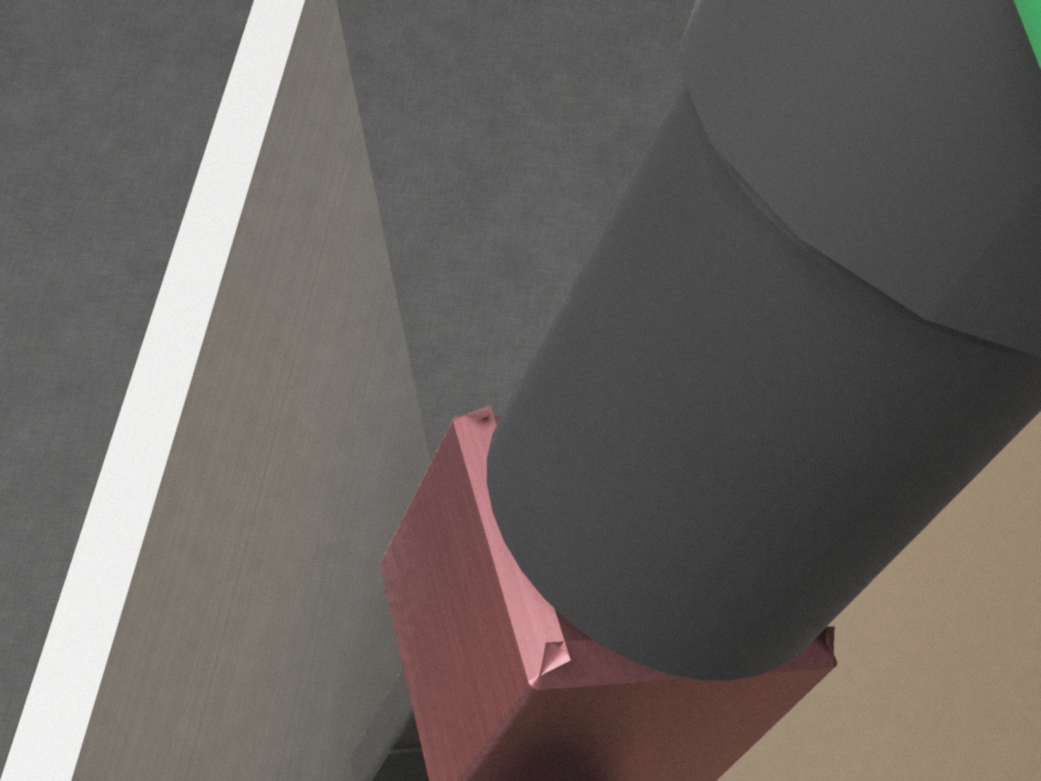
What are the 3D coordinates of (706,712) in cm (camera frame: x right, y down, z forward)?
(2.9, 5.0, 20.1)

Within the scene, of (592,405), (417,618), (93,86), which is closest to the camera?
(592,405)

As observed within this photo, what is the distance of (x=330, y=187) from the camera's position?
1.930 feet

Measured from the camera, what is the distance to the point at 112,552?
0.403 meters

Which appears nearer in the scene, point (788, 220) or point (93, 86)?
point (788, 220)

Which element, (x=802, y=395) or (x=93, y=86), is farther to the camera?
(x=93, y=86)

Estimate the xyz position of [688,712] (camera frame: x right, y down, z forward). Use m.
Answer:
(0.026, 0.049, 0.199)

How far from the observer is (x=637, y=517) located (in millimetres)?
162

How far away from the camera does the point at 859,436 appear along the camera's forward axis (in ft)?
0.467

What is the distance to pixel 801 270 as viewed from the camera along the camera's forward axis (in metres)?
0.133

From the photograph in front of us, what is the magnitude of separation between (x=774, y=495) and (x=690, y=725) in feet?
0.218

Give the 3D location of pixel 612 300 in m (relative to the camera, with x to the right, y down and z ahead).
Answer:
(0.011, -0.011, 0.157)

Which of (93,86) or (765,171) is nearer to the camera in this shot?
(765,171)

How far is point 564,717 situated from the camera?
0.616ft

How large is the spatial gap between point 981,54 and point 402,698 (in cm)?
19.9

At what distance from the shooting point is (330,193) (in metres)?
0.588

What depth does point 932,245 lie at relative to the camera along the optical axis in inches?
4.78

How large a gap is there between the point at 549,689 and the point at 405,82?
1766mm

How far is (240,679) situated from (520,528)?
37.9cm

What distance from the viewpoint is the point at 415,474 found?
2.955 ft

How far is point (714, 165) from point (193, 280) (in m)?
0.341

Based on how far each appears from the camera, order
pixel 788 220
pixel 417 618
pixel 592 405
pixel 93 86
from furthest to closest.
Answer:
pixel 93 86 > pixel 417 618 > pixel 592 405 > pixel 788 220

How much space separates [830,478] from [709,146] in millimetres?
40
